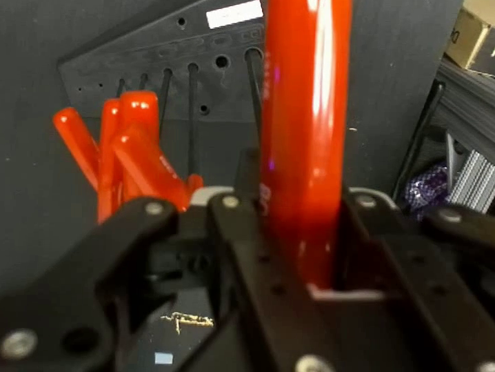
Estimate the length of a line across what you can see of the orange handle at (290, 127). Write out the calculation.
Physical span: about 2.1 cm
Opposite edges: (260, 126), (344, 130)
Span in the image = sqrt((344 - 260)^2 + (130 - 126)^2) = 84 px
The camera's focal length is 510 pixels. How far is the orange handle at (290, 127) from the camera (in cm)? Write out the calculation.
Depth = focal length * physical span / span in the image = 510 * 2.1 / 84 = 12.8 cm
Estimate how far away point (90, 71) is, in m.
0.431
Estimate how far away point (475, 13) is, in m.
0.540
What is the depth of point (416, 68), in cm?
44.9
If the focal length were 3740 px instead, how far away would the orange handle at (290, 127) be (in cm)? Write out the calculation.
Depth = focal length * physical span / span in the image = 3740 * 2.1 / 84 = 93.5 cm
